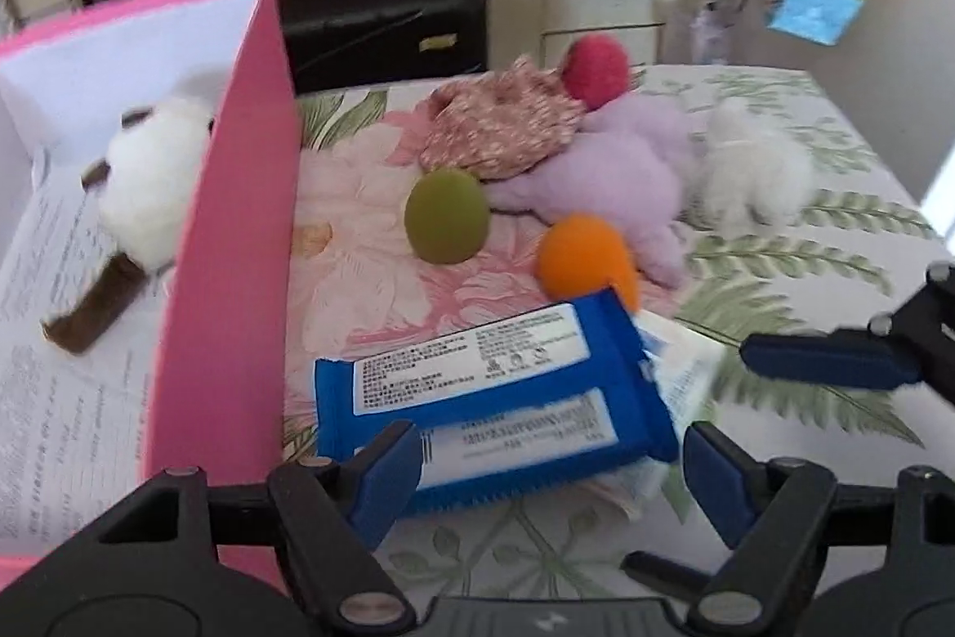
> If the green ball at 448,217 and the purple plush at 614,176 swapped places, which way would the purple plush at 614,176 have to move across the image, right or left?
left
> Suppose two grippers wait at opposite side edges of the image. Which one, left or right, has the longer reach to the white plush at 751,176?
left
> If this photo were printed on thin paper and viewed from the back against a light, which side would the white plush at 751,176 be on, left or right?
left
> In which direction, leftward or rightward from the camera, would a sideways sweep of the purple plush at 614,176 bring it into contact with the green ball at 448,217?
leftward
